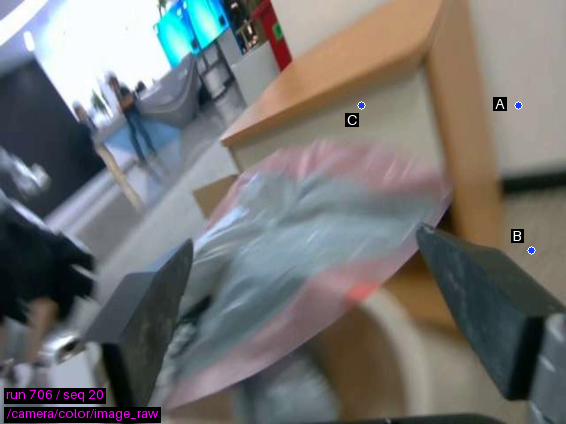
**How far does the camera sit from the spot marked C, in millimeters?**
roughly 417 millimeters

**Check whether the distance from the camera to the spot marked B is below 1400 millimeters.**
yes

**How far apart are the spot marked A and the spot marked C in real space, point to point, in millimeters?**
roughly 460 millimeters

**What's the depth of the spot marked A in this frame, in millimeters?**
roughly 625 millimeters

